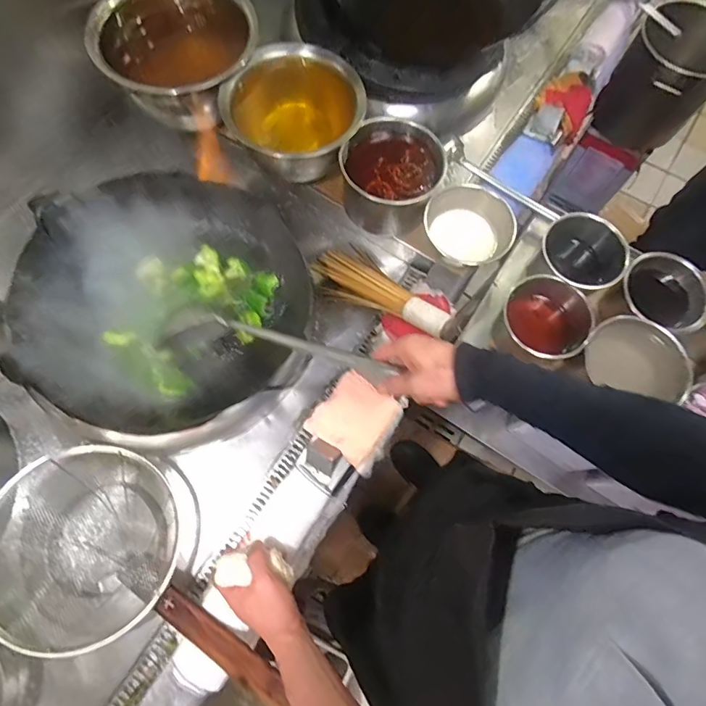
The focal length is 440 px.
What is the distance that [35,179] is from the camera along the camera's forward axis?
0.977 metres

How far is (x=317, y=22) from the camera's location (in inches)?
37.26

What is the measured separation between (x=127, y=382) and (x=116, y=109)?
26.64 inches

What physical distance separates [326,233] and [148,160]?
1.608 ft

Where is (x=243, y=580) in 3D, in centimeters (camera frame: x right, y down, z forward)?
(-14.9, 31.0, 59.9)

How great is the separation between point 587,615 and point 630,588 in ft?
0.102

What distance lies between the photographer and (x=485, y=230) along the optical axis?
855 millimetres

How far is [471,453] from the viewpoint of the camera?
152.7 centimetres

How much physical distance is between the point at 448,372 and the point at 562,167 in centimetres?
159.1

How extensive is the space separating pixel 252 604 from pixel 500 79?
1.184m

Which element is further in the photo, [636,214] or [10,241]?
[636,214]

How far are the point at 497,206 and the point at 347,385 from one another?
0.442 meters

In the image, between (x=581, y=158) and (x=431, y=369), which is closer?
(x=431, y=369)

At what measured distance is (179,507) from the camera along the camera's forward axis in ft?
2.616

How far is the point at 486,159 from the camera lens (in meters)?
1.031

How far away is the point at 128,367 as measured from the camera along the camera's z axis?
2.357 ft

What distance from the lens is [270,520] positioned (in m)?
0.789

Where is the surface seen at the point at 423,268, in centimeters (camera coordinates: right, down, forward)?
(14.8, -17.6, 91.9)

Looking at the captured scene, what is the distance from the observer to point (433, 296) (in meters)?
0.839

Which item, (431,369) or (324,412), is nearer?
(431,369)

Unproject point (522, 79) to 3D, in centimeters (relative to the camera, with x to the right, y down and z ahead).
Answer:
(42.6, -68.9, 110.8)

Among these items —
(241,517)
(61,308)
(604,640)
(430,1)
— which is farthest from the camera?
(430,1)

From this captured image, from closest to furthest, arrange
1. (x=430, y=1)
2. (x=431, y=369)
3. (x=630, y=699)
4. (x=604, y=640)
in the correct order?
(x=630, y=699) → (x=604, y=640) → (x=431, y=369) → (x=430, y=1)
